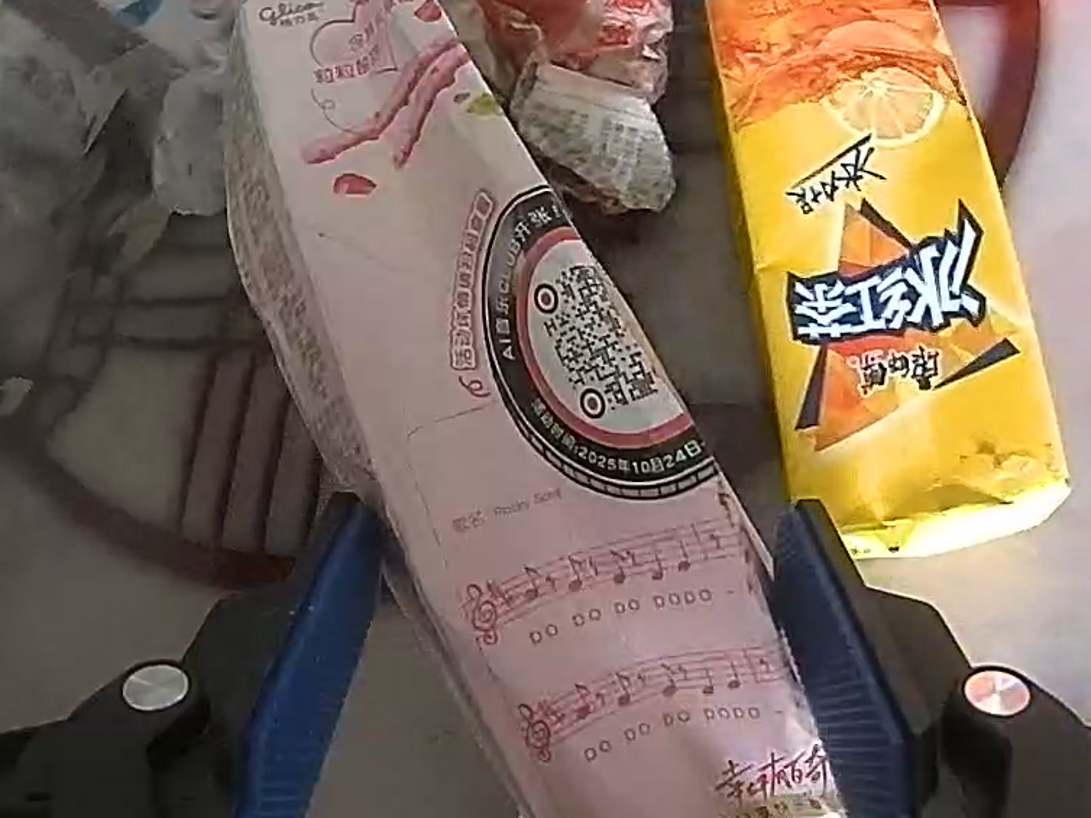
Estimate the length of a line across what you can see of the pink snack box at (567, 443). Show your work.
True size ≈ 4.0 cm
Endpoints: (389, 528), (676, 392)
Size in pixels = √((676 - 389)² + (528 - 392)²) = 318 px
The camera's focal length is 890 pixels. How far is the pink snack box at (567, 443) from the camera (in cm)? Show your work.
Depth = focal length × true size / size in pixels = 890 × 4.0 / 318 = 11.2 cm
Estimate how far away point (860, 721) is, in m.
0.080
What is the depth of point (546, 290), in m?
0.116
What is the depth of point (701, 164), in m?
0.232
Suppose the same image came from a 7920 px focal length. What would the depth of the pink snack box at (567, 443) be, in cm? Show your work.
Depth = focal length × true size / size in pixels = 7920 × 4.0 / 318 = 99.6 cm
